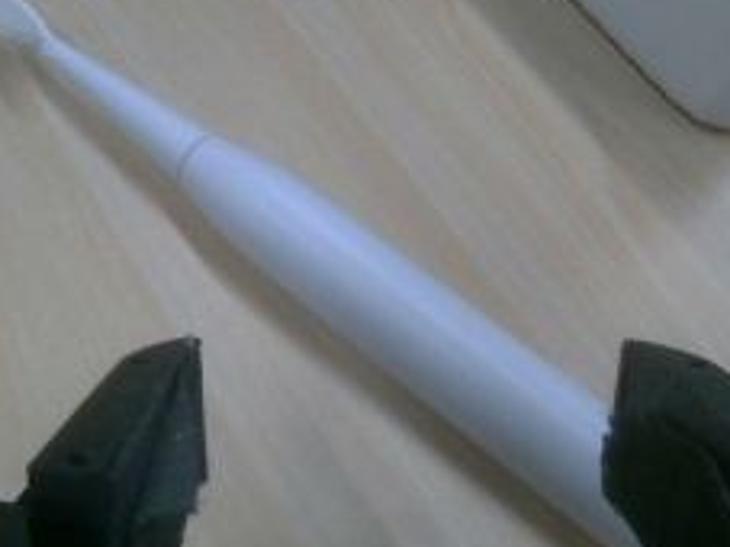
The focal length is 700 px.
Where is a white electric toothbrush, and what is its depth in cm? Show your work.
Pixel: (371, 297)
Edge pixels: (296, 301), (358, 223)
Size in the image = √((358 − 296)² + (301 − 223)²) = 100 px
Real size ≈ 2.5 cm
Distance from the camera = focal length × real size / size in the image = 700 × 2.5 / 100 = 17.5 cm
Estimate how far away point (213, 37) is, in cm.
21.4
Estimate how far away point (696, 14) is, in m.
0.204
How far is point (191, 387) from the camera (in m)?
0.093
